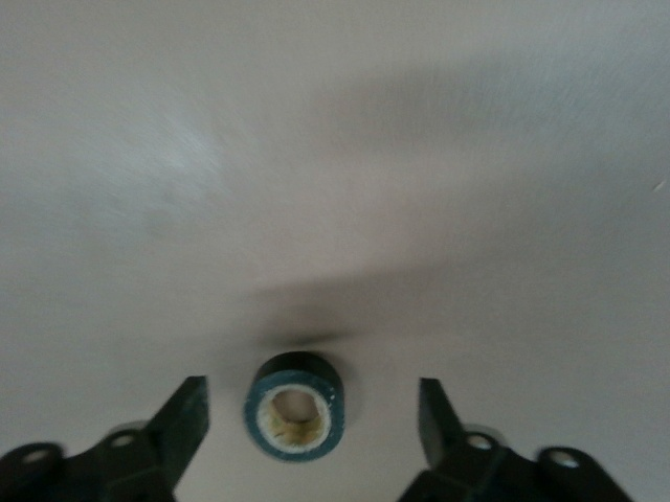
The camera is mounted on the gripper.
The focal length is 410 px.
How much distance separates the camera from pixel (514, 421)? I'd estimate 8.4 inches.
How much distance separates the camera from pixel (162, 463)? I'd estimate 4.5 inches.
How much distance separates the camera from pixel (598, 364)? I'd estimate 8.1 inches.
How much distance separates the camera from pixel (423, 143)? I'd estimate 6.9 inches.
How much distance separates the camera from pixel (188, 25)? I'd estimate 6.4 inches.
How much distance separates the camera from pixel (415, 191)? I'd estimate 7.1 inches.
